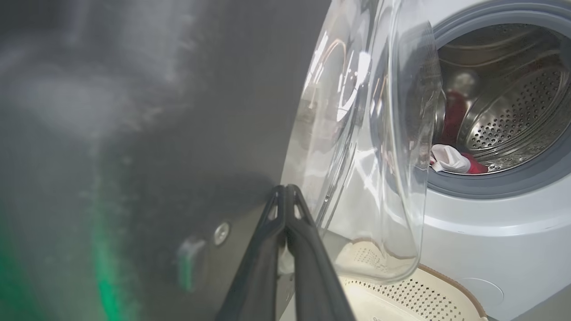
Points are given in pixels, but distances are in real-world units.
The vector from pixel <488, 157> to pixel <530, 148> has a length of 4.2 inches.
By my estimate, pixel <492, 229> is 17.0 inches from the camera.
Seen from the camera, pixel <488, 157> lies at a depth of 27.4 inches.
